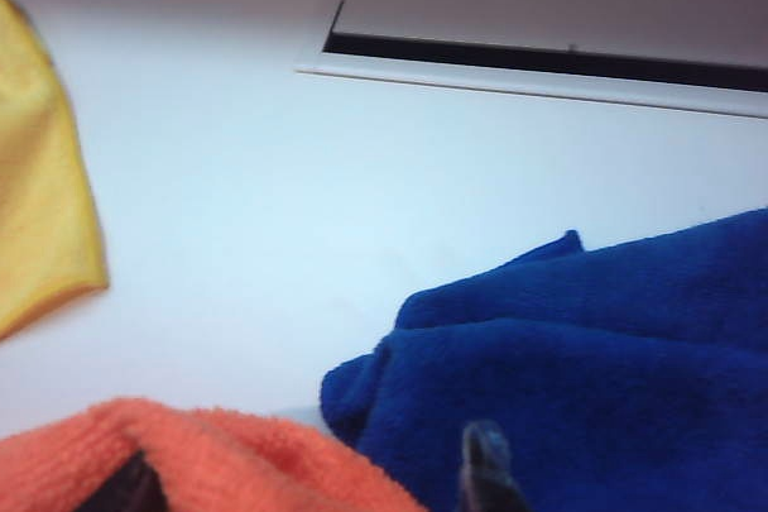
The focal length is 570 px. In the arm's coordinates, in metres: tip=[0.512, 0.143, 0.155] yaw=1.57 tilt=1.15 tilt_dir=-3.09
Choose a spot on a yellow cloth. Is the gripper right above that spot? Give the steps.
Yellow cloth: at (30, 231)
Where the gripper would land: (341, 476)
Gap right in the image ≈ -0.152 m
Gap up in the image ≈ 0.111 m
Image right, in the arm's axes = (cos(yaw), sin(yaw)) = (cos(1.57), sin(1.57)) = (0.001, 1.000)
Image up, in the arm's axes = (-sin(yaw), cos(yaw)) = (-1.000, 0.001)
Move = gap right × image right + gap up × image up = -0.152 × (0.001, 1.000) + 0.111 × (-1.000, 0.001) = (-0.111, -0.152) m
Goal = tip + move = (0.512, 0.143) + (-0.111, -0.152) = (0.401, -0.009) m
Distance to move = √((-0.111)² + (-0.152)²) = 0.188 m
Lined up (within 0.02 m)? 0.188 ≥ 0.02, so no
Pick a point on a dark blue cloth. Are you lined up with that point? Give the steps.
Dark blue cloth: at (614, 359)
Where the gripper would land: (341, 476)
Gap right in the image ≈ 0.074 m
Gap up in the image ≈ 0.045 m
Image right, in the arm's axes = (cos(yaw), sin(yaw)) = (cos(1.57), sin(1.57)) = (0.001, 1.000)
Image up, in the arm's axes = (-sin(yaw), cos(yaw)) = (-1.000, 0.001)
Move = gap right × image right + gap up × image up = 0.074 × (0.001, 1.000) + 0.045 × (-1.000, 0.001) = (-0.045, 0.074) m
Goal = tip + move = (0.512, 0.143) + (-0.045, 0.074) = (0.467, 0.217) m
Distance to move = √((-0.045)² + 0.074²) = 0.087 m
Lined up (within 0.02 m)? 0.087 ≥ 0.02, so no
